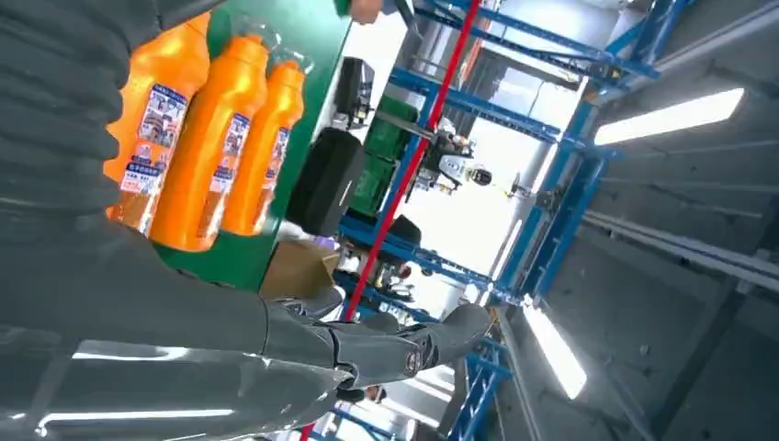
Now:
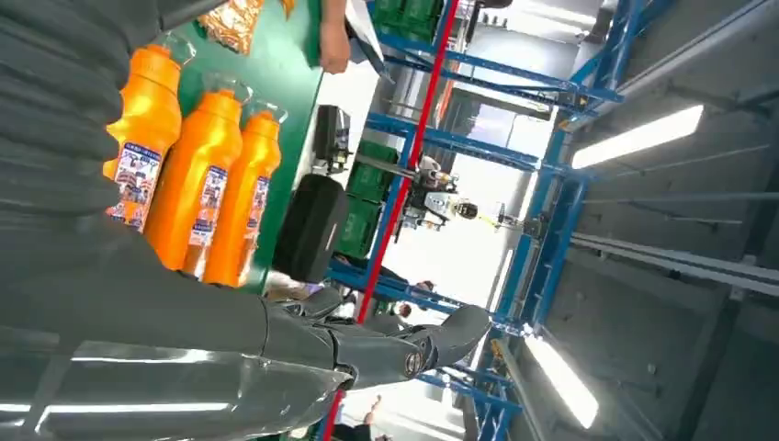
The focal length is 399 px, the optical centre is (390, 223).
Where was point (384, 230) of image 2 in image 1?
[396, 189]
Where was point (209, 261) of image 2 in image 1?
[228, 208]
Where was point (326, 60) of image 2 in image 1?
[356, 9]
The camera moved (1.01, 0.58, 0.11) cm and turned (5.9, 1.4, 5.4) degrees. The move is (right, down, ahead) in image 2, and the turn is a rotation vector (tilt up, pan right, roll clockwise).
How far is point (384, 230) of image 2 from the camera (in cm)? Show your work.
In image 1: (396, 189)
Lens distortion: small
Without the rotation = (396, 189) rotated by (-5.9, -1.4, -5.4) degrees = (385, 230)
Disparity in x = 385 - 384 = 1 px, too small to triangulate
Depth: about 310.5 cm
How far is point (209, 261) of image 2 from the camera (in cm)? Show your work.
In image 1: (228, 208)
Lens distortion: small
Without the rotation = (228, 208) rotated by (-5.9, -1.4, -5.4) degrees = (217, 265)
Disparity in x = 217 - 209 = 8 px, too small to triangulate
Depth: about 59.1 cm
